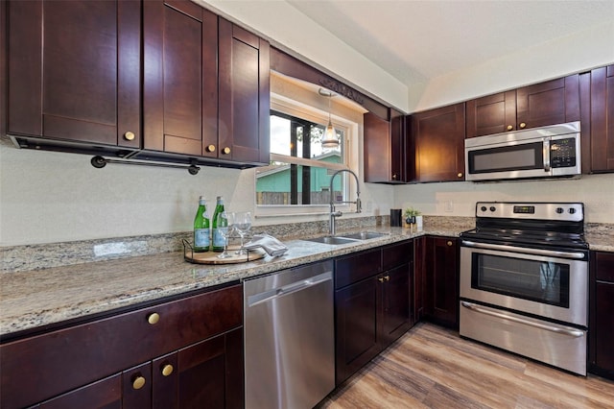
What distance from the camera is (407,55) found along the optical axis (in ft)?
7.83

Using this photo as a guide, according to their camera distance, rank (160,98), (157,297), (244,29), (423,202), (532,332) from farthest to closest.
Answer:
(423,202), (532,332), (244,29), (160,98), (157,297)

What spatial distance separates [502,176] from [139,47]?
108 inches

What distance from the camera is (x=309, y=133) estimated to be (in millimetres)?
2561

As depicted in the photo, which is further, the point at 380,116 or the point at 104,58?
the point at 380,116

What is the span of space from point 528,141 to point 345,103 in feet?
5.28

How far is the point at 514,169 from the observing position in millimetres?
2311

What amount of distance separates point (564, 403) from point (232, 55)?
2787 millimetres

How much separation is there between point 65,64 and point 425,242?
9.05 feet

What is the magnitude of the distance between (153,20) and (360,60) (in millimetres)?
1668

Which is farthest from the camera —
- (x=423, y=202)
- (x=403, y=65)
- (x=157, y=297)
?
(x=423, y=202)

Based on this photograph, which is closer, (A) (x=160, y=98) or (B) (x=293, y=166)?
(A) (x=160, y=98)

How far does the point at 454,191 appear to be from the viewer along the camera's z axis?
2.98 metres

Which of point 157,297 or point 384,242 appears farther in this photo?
point 384,242

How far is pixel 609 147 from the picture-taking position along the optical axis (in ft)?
6.47

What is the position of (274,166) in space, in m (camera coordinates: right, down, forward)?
(-0.27, -0.32, 2.27)

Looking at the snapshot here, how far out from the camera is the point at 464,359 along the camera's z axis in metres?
2.07

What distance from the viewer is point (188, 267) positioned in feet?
3.95

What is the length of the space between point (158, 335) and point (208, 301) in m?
0.19

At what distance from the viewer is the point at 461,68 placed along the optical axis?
2641mm

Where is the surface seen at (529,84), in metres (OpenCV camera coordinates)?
(1.89, -1.02, 2.29)

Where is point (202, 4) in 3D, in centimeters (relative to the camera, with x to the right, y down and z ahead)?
(-51, -99, 133)

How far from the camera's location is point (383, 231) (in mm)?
2633
